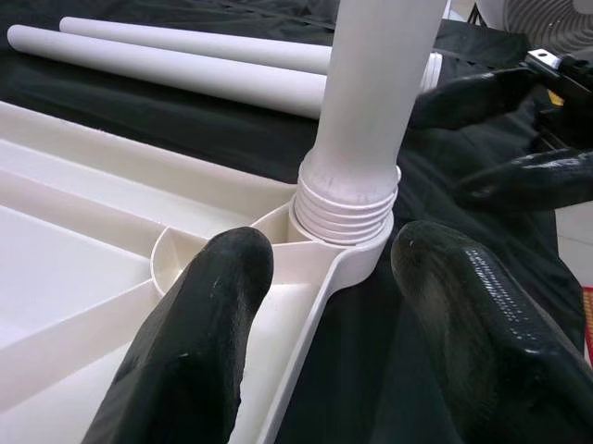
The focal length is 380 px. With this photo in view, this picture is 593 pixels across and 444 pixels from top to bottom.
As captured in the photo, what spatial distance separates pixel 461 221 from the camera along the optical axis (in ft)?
0.737

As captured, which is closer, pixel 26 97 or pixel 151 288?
pixel 151 288

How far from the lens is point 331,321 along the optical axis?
166 millimetres

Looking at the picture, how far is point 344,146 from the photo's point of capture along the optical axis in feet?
0.513

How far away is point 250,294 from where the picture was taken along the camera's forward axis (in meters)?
0.084

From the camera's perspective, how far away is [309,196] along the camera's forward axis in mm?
169

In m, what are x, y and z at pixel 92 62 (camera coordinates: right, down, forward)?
(-0.169, -0.128, 0.299)

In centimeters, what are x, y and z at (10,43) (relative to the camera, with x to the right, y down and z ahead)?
(-24.4, -14.9, 31.1)

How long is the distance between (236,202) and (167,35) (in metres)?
0.201

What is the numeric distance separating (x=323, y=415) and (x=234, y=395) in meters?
0.082

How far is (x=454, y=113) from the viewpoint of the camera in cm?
22.9

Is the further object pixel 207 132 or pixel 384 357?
pixel 207 132

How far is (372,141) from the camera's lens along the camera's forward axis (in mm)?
152

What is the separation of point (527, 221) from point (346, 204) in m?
0.140

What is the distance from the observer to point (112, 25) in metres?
0.324

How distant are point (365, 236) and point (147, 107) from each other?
205mm

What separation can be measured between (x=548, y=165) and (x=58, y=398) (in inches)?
8.33

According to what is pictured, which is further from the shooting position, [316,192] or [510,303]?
[316,192]

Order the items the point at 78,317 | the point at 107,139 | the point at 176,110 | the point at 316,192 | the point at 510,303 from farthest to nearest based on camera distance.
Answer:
the point at 176,110 → the point at 107,139 → the point at 316,192 → the point at 78,317 → the point at 510,303

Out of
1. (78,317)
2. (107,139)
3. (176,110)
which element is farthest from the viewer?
(176,110)

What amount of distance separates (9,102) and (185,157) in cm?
15.8

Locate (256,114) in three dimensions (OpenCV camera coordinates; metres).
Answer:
(-0.036, -0.084, 0.293)

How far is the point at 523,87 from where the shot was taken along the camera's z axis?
21.8 cm
